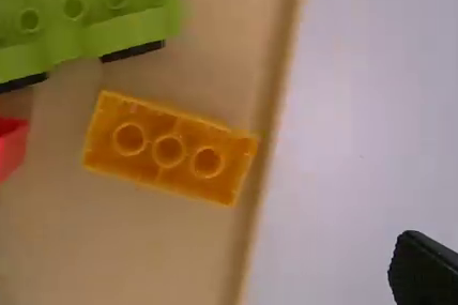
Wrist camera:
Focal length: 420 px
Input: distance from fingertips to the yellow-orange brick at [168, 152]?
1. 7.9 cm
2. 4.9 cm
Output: 1
